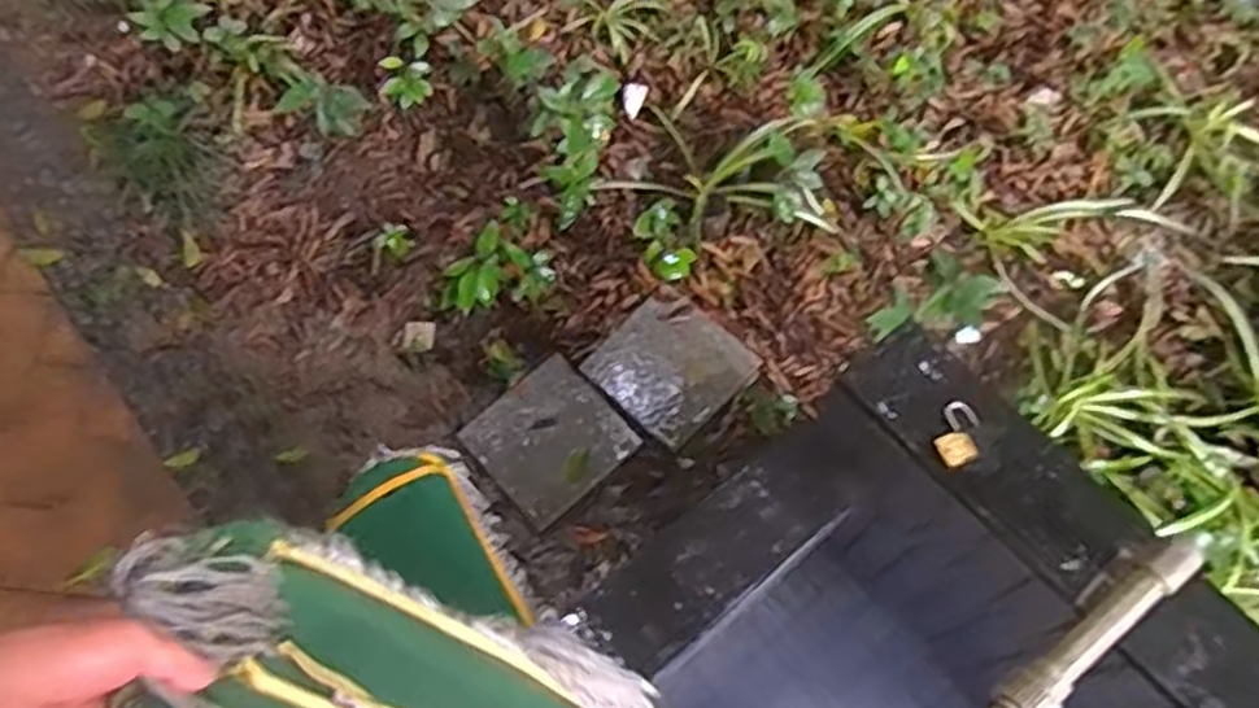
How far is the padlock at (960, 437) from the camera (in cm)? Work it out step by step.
Edges: (955, 400), (955, 468)
Actual size ≈ 6.4 cm
Size in the image = 468 − 400 = 68 px
Focal length ≈ 910 px
Depth = focal length × actual size / size in the image = 910 × 6.4 / 68 = 85.6 cm
